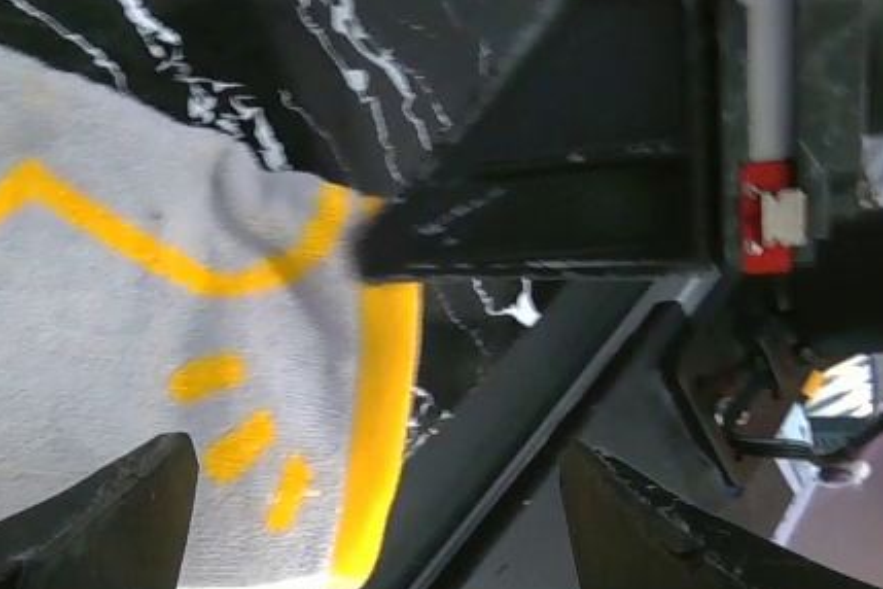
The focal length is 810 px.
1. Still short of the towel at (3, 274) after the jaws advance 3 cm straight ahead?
yes
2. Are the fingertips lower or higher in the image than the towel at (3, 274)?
In the image, the fingertips appear lower than the towel at (3, 274).
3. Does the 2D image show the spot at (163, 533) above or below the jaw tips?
The spot at (163, 533) appears below the jaw tips in the 2D image.
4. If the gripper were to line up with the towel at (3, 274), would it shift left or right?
Left, no doubt.
